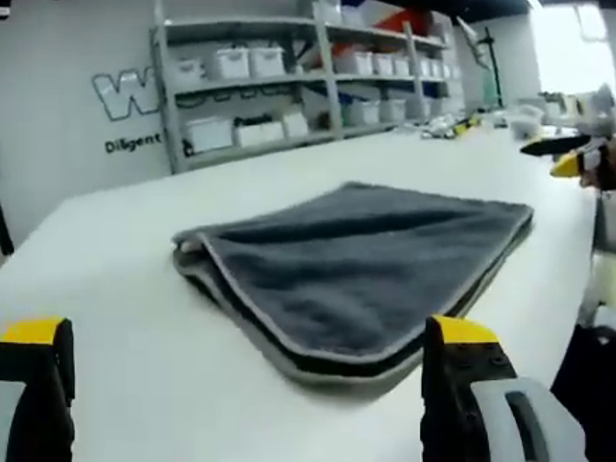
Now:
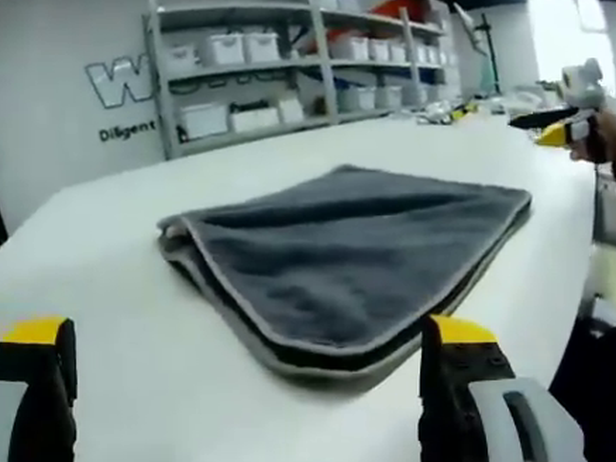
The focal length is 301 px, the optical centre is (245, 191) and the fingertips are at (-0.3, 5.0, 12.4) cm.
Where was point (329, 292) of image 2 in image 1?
[343, 305]
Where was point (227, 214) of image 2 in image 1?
[238, 231]
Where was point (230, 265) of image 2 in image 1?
[248, 280]
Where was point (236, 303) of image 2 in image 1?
[255, 316]
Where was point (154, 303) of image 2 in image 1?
[168, 316]
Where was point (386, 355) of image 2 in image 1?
[398, 363]
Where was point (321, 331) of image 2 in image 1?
[338, 341]
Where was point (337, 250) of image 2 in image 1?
[348, 264]
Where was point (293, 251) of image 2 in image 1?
[301, 266]
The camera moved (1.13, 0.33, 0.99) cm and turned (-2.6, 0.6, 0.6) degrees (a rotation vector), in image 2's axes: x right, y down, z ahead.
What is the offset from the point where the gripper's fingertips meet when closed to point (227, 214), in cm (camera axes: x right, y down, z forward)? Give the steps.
Same point in image 1: (238, 231)
Lens distortion: small
Without the rotation = (238, 231) rotated by (2.6, -0.6, -0.6) degrees = (235, 217)
Parallax in x = 235 − 227 = 8 px, too small to triangulate
Depth ≈ 35.9 cm
Right of the camera = (x − centre x) × depth / focal length = (227 − 245) × 35.9 / 301 = -2.1 cm
Down from the camera = (y − centre y) × depth / focal length = (214 − 191) × 35.9 / 301 = 2.7 cm
Offset = (right, down, depth) − fingertips = (-2.1, 2.7, 35.9) − (-0.3, 5.0, 12.4) = (-1.8, -2.3, 23.5) cm
Between the fingers? no
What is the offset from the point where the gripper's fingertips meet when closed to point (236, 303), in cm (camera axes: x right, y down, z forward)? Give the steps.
Same point in image 1: (255, 316)
Lens distortion: too large to triangulate
Depth ≈ 21.3 cm
Right of the camera ≈ -0.7 cm
Down from the camera ≈ 8.4 cm
Offset = (right, down, depth) − fingertips = (-0.7, 8.4, 21.3) − (-0.3, 5.0, 12.4) = (-0.4, 3.4, 8.9) cm
Between the fingers? no
